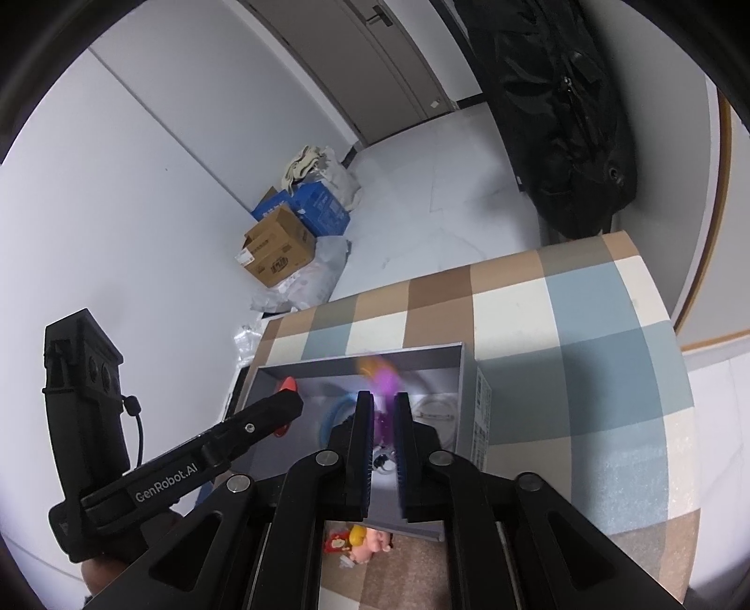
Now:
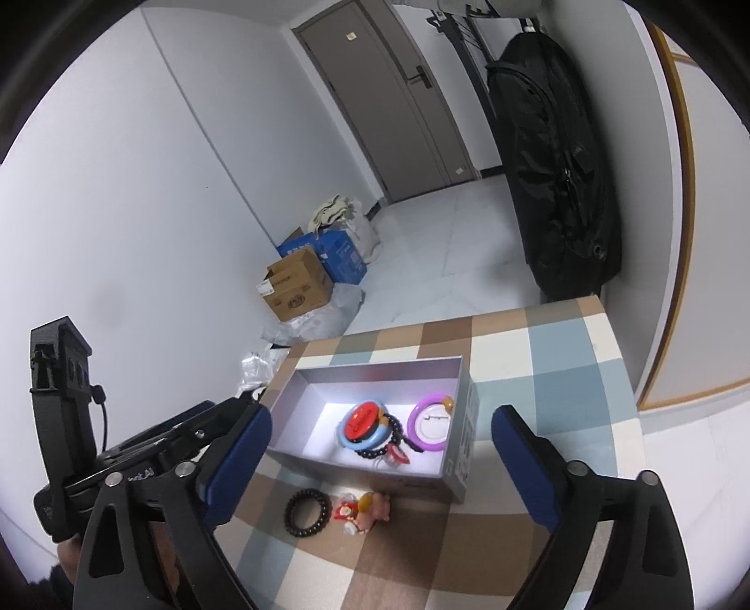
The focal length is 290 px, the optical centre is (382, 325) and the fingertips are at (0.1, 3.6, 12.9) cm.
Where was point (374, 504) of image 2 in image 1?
[369, 537]
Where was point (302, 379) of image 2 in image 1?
[269, 377]
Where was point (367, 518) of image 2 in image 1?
[363, 551]
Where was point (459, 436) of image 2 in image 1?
[468, 450]
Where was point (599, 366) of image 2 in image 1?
[644, 331]
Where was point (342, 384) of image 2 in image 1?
[317, 378]
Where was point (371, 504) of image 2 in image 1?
[365, 537]
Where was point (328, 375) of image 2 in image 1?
[299, 370]
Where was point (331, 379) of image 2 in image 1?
[303, 374]
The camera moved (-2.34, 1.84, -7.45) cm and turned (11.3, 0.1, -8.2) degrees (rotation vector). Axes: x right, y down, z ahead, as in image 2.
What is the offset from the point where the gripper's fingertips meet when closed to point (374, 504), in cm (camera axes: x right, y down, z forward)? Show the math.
Same point in image 1: (369, 537)
Lens distortion: too large to triangulate
Estimated depth ≈ 19.2 cm
Right of the camera ≈ -0.7 cm
Down from the camera ≈ 13.7 cm
Offset = (right, down, depth) − fingertips = (-0.7, 13.7, 19.2) − (0.1, 3.6, 12.9) = (-0.8, 10.1, 6.3) cm
Between the fingers? no
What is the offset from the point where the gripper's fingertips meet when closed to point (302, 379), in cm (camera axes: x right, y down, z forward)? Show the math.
Same point in image 1: (269, 377)
Lens distortion: too large to triangulate
Estimated depth ≈ 30.5 cm
Right of the camera ≈ -8.8 cm
Down from the camera ≈ 5.8 cm
Offset = (right, down, depth) − fingertips = (-8.8, 5.8, 30.5) − (0.1, 3.6, 12.9) = (-8.9, 2.2, 17.6) cm
Between the fingers? no
